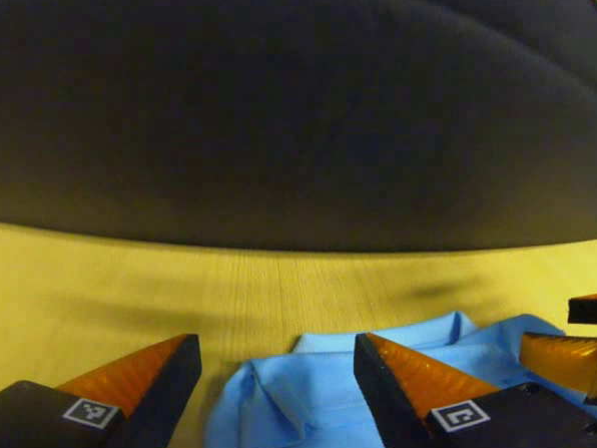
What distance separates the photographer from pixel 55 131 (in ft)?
0.521

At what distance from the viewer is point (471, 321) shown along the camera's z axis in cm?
24.4

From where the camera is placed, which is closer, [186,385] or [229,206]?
[186,385]

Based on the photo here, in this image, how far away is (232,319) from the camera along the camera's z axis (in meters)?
0.237

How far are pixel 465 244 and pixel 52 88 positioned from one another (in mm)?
390

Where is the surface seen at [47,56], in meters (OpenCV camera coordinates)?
(-0.141, -0.103, 0.114)

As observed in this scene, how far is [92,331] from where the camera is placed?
196mm

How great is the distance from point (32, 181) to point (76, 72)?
130 mm

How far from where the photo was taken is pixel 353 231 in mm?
274

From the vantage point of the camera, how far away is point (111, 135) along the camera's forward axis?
6.67 inches

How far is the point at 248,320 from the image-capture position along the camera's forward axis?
0.779ft

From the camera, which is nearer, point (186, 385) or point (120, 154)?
point (186, 385)

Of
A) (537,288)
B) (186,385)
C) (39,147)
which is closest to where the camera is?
(186,385)

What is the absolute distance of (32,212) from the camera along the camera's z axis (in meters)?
0.232

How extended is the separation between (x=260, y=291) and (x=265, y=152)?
0.134 meters

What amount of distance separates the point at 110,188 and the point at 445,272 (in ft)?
1.050

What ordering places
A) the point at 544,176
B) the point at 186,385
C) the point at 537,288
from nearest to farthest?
the point at 186,385 < the point at 544,176 < the point at 537,288

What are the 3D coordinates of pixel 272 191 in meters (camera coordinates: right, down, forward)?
(-0.018, -0.025, 0.224)

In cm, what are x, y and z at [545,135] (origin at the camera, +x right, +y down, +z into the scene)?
(19.8, -7.3, 19.0)

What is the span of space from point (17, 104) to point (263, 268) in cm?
25.0

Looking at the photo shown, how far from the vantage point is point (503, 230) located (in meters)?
0.298

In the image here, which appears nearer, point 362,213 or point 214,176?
point 214,176

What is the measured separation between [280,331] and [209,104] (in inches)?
7.35
